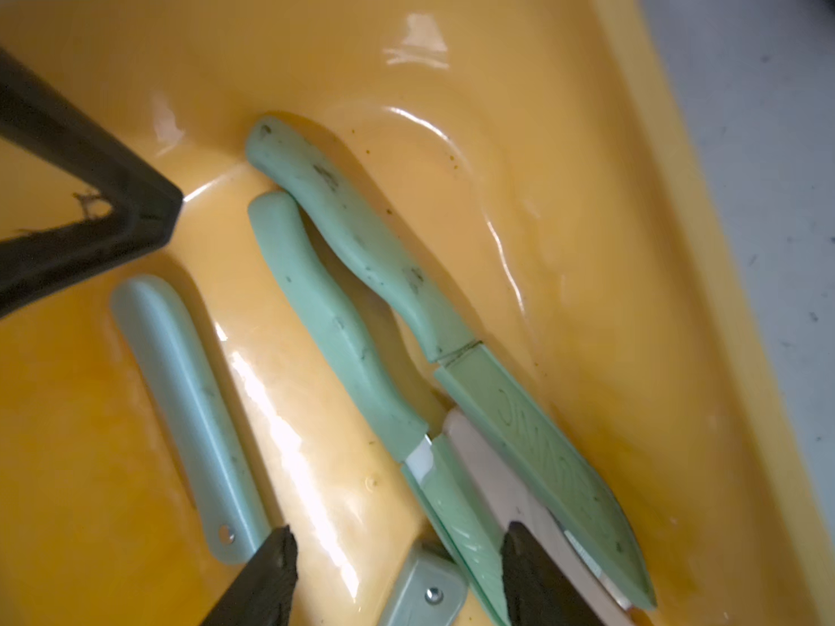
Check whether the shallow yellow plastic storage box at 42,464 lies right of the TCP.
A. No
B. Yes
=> A
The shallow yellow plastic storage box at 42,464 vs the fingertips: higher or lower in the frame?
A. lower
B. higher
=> B
